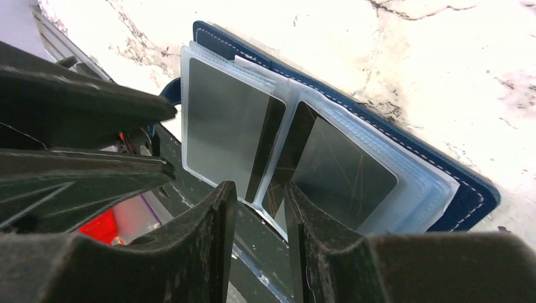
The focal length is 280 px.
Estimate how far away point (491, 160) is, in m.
0.09
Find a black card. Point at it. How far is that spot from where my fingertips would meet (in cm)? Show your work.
Where the fingertips would meet: pixel (259, 188), depth ~ 14.9 cm
Black card: pixel (345, 181), depth ~ 12.2 cm
Forward = object depth - fingertip depth = 12.2 - 14.9 = -2.7 cm
Right of the fingertips ~ 3.9 cm
Down from the fingertips ~ -0.6 cm
Total distance = sqrt(forward**2 + right**2 + down**2) = sqrt((-2.7)**2 + 3.9**2 + (-0.6)**2) = 4.8 cm
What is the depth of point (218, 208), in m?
0.10
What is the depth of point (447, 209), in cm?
9.8
